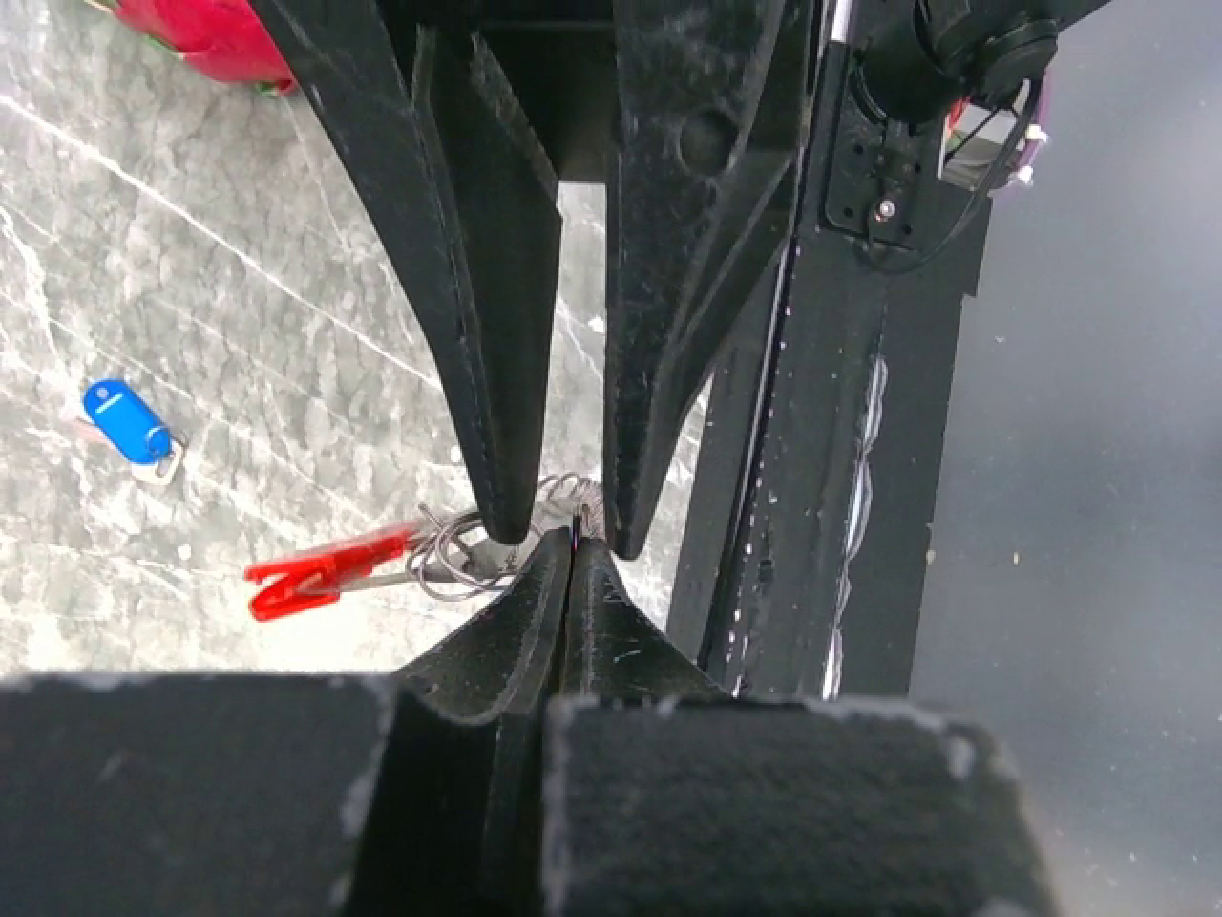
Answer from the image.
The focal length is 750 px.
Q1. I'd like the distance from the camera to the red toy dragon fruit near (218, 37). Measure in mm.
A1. Roughly 324 mm

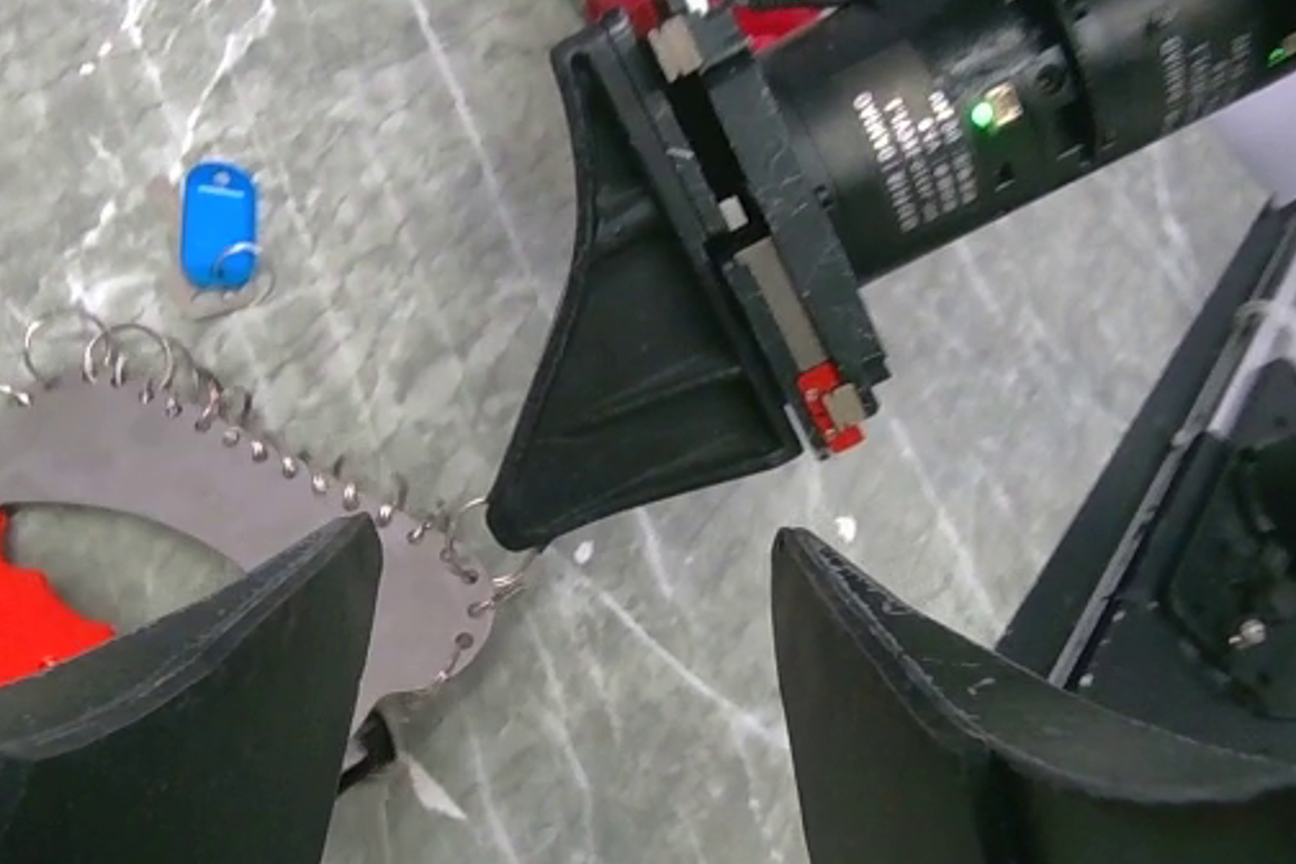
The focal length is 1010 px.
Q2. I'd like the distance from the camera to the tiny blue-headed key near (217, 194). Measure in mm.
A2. Roughly 321 mm

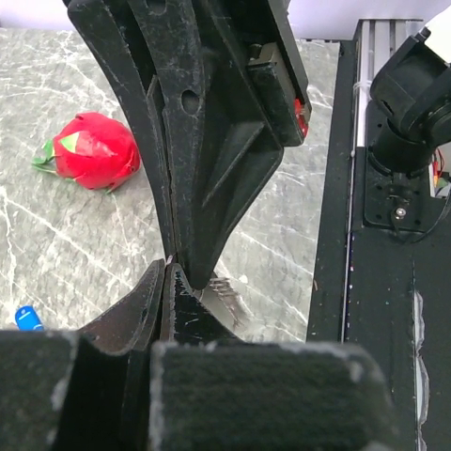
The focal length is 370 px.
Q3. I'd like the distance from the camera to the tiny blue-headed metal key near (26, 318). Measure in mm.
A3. Roughly 411 mm

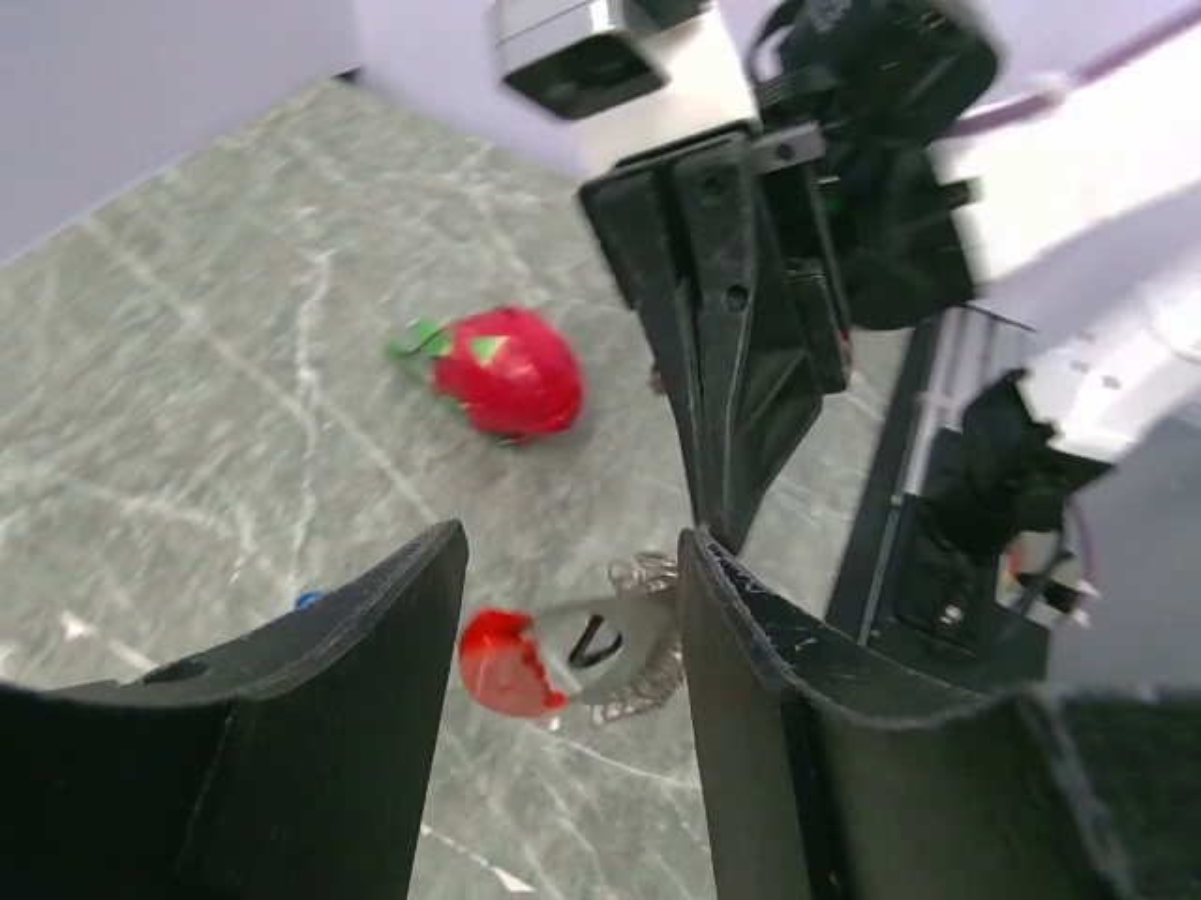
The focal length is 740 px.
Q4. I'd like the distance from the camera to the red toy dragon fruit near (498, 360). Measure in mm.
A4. Roughly 497 mm

